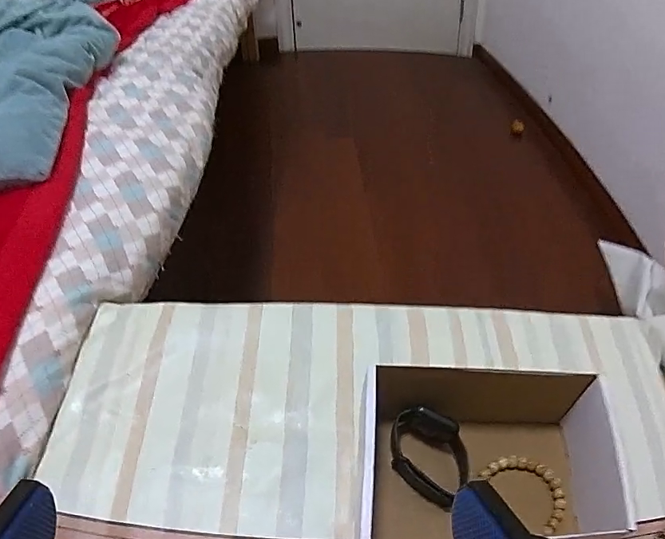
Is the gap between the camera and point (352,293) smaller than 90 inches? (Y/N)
Y.
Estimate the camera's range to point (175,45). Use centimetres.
Roughly 92.1 centimetres.
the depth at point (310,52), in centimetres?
Roughly 218.9 centimetres.
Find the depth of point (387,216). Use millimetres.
Roughly 1276 millimetres.
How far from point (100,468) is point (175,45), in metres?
Roughly 0.885 metres.
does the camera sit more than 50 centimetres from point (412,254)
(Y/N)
Y.
